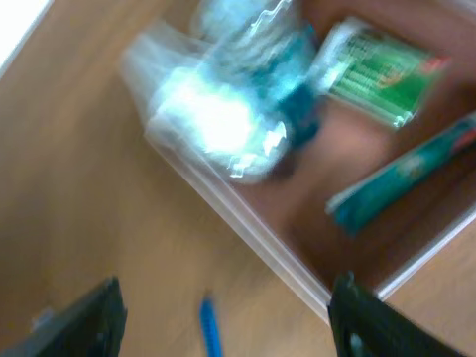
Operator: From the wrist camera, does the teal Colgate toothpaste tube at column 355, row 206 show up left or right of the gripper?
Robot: Right.
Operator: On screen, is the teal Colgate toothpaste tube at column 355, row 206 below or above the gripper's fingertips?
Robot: Above.
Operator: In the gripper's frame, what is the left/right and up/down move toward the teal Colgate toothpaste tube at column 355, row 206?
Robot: 10.5 cm right and 6.7 cm down.
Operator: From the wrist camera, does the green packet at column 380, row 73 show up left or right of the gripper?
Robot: Right.
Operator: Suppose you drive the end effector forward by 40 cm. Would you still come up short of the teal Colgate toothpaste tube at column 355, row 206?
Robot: No.
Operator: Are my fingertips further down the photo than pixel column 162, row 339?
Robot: No.
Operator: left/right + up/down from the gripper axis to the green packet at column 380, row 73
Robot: 11.8 cm right and 3.6 cm up.
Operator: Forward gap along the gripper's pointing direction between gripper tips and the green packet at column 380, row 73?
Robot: About 19.2 cm.
